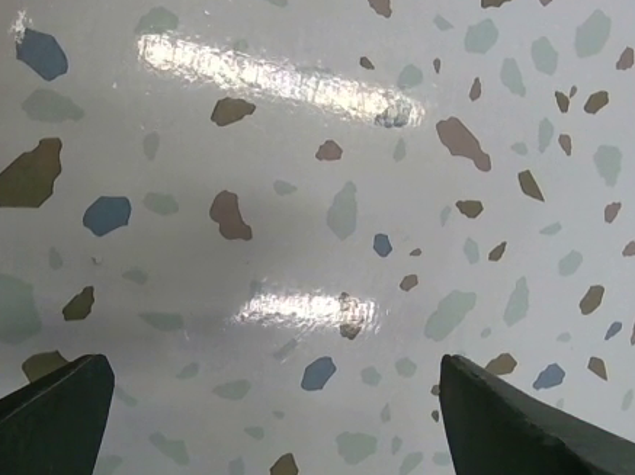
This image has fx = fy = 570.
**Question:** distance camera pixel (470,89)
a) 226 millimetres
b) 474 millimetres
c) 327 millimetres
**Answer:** a) 226 millimetres

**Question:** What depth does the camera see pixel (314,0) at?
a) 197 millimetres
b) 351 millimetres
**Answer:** a) 197 millimetres

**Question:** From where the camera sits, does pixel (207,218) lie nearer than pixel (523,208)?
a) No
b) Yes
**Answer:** b) Yes

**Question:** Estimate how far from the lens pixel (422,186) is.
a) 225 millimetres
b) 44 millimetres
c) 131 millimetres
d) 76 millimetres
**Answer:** a) 225 millimetres

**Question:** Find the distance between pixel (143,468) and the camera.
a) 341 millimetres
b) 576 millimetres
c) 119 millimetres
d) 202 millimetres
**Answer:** d) 202 millimetres

